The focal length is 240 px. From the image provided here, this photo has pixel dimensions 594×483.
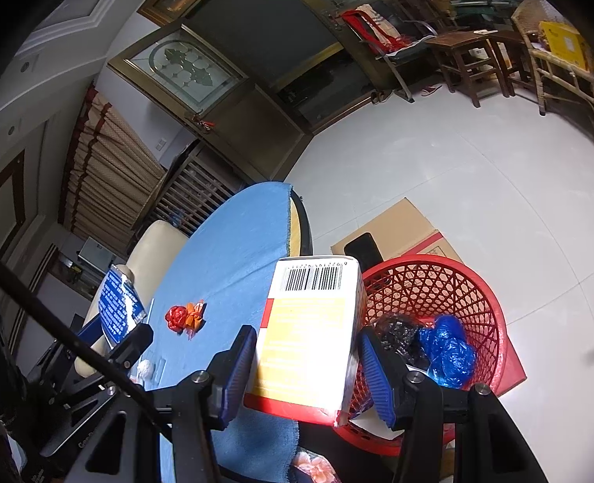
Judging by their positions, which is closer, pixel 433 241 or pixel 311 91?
pixel 433 241

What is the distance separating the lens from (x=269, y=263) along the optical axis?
0.418m

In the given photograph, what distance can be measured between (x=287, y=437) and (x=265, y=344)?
0.229 meters

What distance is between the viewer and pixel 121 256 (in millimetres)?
3761

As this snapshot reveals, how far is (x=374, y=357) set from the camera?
84 millimetres

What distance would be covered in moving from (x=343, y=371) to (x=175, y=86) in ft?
7.594

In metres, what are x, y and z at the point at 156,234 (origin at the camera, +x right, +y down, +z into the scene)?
(-0.744, -0.054, 1.115)

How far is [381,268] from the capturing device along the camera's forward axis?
0.316 metres

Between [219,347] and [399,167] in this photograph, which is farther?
[399,167]

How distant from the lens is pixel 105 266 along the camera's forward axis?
3.458 meters

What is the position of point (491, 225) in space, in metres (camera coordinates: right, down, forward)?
(0.779, -0.090, 0.733)

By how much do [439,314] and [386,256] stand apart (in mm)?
184

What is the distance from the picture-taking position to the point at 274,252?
42.7 cm

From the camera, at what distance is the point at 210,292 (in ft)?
1.707

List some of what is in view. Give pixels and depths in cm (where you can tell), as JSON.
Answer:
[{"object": "red mesh basket", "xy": [472, 287]}, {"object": "flat cardboard box", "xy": [394, 229], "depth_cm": 51.0}, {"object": "crumpled black bag", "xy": [398, 335], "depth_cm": 31.4}, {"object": "blue bag", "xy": [449, 347], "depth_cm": 24.8}, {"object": "small white scrap", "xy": [146, 368], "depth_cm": 50.0}]

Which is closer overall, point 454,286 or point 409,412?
point 409,412

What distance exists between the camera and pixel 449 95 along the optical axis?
1.389m

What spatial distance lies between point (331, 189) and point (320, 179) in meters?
0.240
